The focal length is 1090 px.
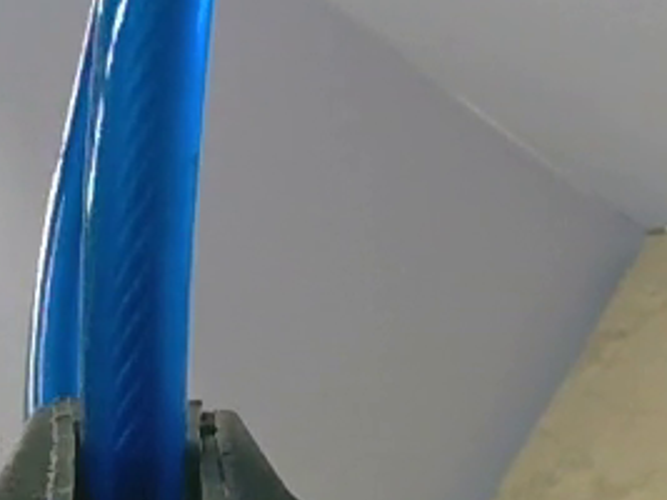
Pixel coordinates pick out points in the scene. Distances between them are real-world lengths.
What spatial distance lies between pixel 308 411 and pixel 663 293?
11.75 inches

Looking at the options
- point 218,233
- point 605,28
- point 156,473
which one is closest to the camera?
point 156,473

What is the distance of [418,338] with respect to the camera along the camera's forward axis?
0.971 meters

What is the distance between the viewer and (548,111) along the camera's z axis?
0.938m

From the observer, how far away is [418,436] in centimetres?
95.9

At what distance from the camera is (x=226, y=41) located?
96.3cm

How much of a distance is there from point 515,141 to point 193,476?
92.2cm

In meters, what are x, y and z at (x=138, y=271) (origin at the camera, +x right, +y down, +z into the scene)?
(-0.021, 0.002, 0.114)

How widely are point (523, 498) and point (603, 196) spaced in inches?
11.33

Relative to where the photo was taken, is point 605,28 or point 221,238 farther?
point 221,238

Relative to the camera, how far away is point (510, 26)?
33.61 inches

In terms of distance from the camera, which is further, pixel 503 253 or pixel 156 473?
pixel 503 253

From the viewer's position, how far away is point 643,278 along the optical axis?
95.8 cm

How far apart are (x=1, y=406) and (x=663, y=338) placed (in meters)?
0.523

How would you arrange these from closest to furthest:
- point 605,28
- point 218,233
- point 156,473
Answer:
1. point 156,473
2. point 605,28
3. point 218,233

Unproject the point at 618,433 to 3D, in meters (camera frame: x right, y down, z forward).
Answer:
(0.197, 0.129, 0.822)

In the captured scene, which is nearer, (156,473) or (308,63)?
(156,473)

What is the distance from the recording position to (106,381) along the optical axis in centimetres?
11.7

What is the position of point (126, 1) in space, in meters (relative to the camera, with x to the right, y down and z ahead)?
(-0.022, -0.026, 0.111)

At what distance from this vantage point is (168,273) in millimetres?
116

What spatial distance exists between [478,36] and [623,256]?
0.264m

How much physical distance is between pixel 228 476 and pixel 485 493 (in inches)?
34.83

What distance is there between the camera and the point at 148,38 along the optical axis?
0.111 m
